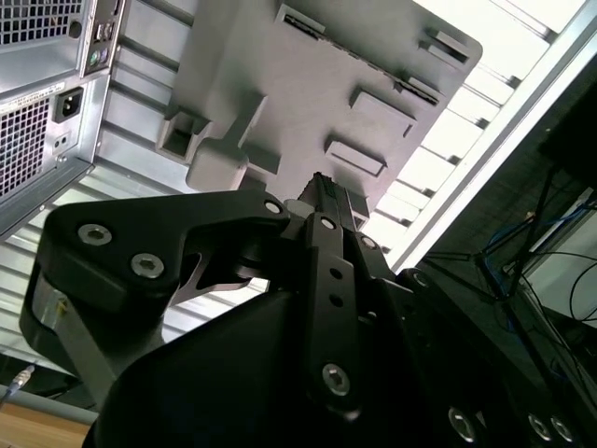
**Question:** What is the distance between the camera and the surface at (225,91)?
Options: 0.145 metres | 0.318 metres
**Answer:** 0.318 metres

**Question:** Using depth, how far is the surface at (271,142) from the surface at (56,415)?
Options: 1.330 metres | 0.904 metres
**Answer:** 0.904 metres

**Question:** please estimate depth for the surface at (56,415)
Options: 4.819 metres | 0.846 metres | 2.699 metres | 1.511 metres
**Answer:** 0.846 metres

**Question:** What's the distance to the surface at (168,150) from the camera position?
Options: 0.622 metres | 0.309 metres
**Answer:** 0.309 metres

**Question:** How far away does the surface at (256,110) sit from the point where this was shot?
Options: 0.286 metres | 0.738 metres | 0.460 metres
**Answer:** 0.286 metres

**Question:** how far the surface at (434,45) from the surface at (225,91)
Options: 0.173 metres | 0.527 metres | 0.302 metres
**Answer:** 0.173 metres

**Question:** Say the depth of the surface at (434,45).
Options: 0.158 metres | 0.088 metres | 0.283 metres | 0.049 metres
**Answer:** 0.283 metres

